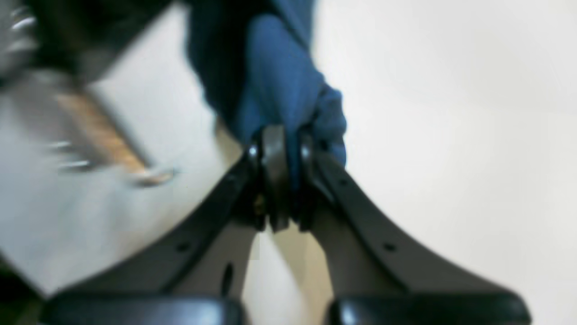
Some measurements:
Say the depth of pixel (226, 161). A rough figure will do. 210 mm.
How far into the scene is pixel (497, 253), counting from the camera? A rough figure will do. The depth is 207 mm.
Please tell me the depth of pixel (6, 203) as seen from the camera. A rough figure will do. Approximately 193 mm.
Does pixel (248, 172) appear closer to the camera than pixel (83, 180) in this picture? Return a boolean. True
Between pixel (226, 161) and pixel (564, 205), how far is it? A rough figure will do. It's about 303 mm.
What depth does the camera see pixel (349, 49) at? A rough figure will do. 237 mm.
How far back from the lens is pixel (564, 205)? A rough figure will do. 217 mm from the camera.
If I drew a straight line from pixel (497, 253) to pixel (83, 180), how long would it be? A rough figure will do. My estimate is 350 mm.
